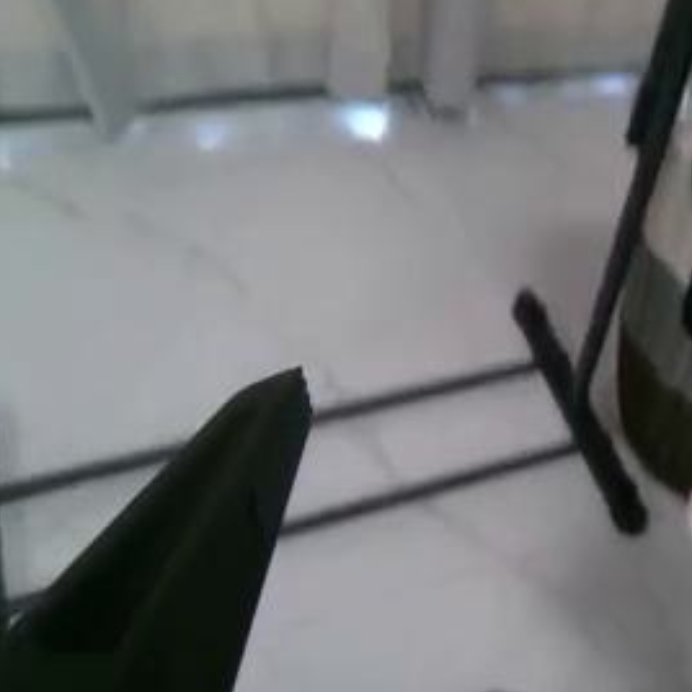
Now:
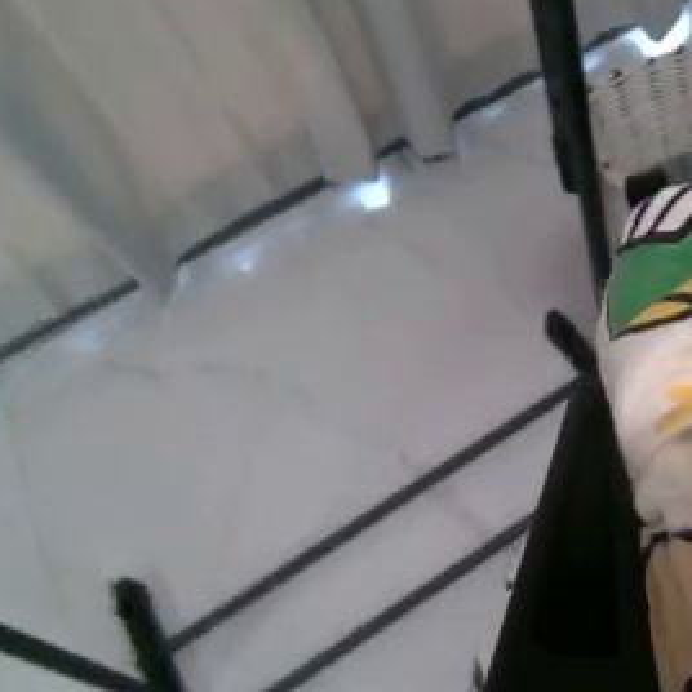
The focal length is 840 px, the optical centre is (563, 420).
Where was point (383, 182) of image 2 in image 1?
[384, 115]
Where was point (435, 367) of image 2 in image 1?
[387, 305]
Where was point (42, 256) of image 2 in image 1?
out of view
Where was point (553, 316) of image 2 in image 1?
[526, 294]
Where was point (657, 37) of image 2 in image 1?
hidden
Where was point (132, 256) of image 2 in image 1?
[96, 81]
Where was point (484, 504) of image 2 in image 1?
[400, 453]
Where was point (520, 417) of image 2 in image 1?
[459, 379]
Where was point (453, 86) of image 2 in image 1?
[486, 52]
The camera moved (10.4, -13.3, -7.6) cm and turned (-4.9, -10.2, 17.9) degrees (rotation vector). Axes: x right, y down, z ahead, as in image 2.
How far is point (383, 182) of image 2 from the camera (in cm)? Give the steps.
Match in image 1: (384, 115)
Lens distortion: small
Without the rotation = (384, 115) rotated by (4.9, 10.2, -17.9) degrees = (435, 91)
Disparity in y = 91 - 182 = -91 px
Pixels from centre = 91 - 420 = -329 px
Depth = (focal length * move down - pixels from centre * move ahead) / disparity = (840 * (-13.3) - (-329) * (-7.6)) / (-91) = (-11172 - 2500.4) / (-91) = -13672.4 / (-91) = 150.2 cm
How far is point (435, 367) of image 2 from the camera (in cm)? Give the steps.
Match in image 1: (387, 305)
Lens distortion: small
Without the rotation = (387, 305) rotated by (4.9, 10.2, -17.9) degrees = (498, 272)
Disparity in y = 272 - 367 = -95 px
Pixels from centre = 272 - 420 = -148 px
Depth = (focal length * move down - pixels from centre * move ahead) / disparity = (840 * (-13.3) - (-148) * (-7.6)) / (-95) = (-11172 - 1124.8) / (-95) = -12296.8 / (-95) = 129.4 cm
